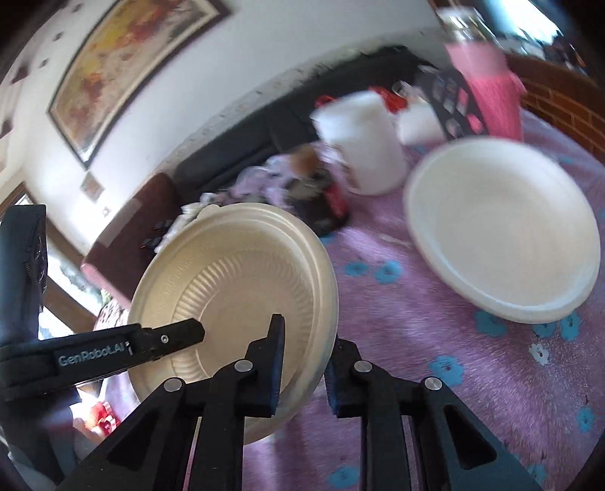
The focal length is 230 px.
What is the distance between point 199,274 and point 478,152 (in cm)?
24.8

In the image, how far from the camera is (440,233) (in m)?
0.13

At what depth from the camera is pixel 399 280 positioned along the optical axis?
170 mm

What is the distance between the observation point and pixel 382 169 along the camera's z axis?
231 mm

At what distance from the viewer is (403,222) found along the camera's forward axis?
20.7cm

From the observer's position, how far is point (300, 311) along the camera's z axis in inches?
5.19

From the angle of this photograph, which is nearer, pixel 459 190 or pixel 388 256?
pixel 459 190

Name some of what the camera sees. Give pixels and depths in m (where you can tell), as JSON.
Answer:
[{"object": "white bowl", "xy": [503, 227]}, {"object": "cloth", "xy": [416, 332], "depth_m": 0.140}]

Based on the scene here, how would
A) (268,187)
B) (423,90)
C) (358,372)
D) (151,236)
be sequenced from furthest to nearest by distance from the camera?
(151,236) > (268,187) > (423,90) > (358,372)

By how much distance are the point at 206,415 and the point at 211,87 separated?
66.91 inches

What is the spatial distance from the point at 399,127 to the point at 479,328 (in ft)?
1.03

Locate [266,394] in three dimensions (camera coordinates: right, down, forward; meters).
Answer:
(-0.011, 0.044, 0.067)

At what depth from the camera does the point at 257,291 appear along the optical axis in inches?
6.07

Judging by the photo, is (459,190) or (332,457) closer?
(332,457)

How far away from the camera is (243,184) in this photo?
304 millimetres

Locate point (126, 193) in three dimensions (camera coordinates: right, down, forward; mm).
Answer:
(-1626, -637, 1686)

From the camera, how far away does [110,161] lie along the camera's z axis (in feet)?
4.69

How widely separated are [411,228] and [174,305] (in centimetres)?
17.6
